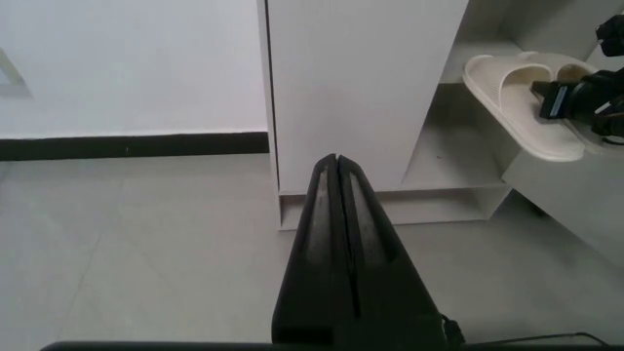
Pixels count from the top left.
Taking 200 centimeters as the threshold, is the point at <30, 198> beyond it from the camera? nope
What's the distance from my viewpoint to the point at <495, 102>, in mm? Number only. 422
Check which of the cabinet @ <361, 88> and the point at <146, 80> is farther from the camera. point at <146, 80>
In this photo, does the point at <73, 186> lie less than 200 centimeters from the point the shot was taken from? yep
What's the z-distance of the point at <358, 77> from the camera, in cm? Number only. 45.4
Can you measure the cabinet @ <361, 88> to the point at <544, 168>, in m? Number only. 0.399
